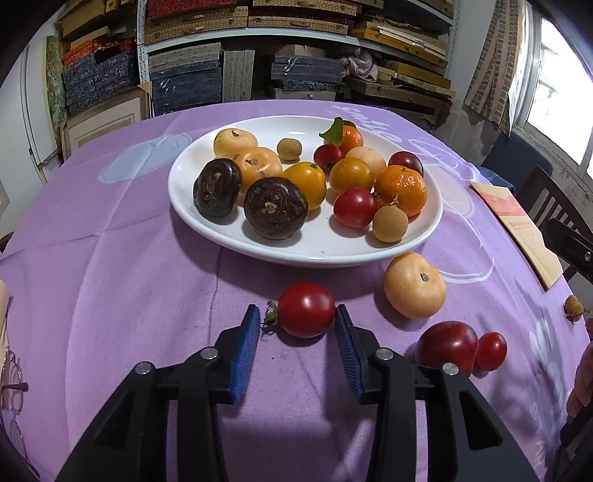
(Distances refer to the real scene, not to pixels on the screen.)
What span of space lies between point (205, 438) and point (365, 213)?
156 millimetres

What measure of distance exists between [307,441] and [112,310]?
150 millimetres

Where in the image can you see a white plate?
(322, 252)

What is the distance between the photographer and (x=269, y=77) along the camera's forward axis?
38.65 inches

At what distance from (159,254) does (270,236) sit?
0.298ft

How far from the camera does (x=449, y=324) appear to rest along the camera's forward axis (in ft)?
0.333

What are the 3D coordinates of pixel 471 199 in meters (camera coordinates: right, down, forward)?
(0.260, -0.080, 0.260)

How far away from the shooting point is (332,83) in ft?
3.389

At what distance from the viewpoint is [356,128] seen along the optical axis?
0.247 metres

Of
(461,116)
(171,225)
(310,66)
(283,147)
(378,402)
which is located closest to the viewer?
(378,402)

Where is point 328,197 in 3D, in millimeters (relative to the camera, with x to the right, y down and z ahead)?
(28, -49, 199)

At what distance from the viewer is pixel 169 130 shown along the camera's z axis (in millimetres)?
344

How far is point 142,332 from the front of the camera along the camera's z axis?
0.374 ft

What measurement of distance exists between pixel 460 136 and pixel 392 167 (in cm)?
165.1

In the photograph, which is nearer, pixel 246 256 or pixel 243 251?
pixel 243 251

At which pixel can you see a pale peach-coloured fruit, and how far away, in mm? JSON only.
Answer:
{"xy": [414, 284], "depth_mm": 120}

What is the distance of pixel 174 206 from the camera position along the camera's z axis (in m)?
0.138

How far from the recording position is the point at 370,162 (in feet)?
0.660

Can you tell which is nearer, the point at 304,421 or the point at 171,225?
the point at 304,421

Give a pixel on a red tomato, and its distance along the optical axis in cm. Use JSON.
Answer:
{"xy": [306, 310], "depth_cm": 10.9}

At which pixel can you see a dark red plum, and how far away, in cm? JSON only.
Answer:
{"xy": [447, 346], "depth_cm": 9.2}

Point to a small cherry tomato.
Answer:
(491, 350)
